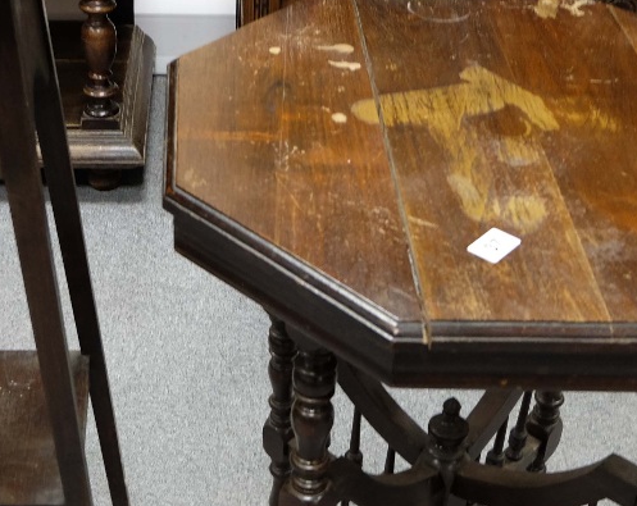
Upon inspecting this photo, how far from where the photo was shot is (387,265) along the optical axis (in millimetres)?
1133

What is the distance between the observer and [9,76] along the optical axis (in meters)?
1.11

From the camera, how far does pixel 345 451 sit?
6.82 feet

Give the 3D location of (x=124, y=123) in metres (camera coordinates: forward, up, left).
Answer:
(2.63, 0.30, 0.46)

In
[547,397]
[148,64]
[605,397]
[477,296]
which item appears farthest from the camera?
[148,64]

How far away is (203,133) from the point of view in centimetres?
134

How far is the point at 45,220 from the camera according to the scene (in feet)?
4.05

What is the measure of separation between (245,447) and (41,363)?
785 mm

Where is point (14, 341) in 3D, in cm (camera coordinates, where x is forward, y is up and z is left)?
(225, -18, 62)

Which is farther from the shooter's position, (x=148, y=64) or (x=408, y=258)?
(x=148, y=64)

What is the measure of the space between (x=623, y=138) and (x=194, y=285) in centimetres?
127

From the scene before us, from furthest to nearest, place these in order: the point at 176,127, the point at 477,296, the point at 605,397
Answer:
the point at 605,397 > the point at 176,127 > the point at 477,296

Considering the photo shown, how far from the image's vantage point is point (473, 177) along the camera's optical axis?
1.27 meters

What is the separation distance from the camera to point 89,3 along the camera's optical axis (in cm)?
247

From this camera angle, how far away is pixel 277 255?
115 cm

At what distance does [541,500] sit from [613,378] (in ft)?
1.58

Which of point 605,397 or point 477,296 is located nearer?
point 477,296

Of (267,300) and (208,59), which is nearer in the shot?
(267,300)

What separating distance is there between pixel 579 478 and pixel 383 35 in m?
0.66

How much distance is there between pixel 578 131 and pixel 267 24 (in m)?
0.47

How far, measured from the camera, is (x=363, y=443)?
6.89 feet

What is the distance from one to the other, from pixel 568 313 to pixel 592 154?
0.31 m

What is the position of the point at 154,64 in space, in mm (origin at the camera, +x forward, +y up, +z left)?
(3147, 527, 461)
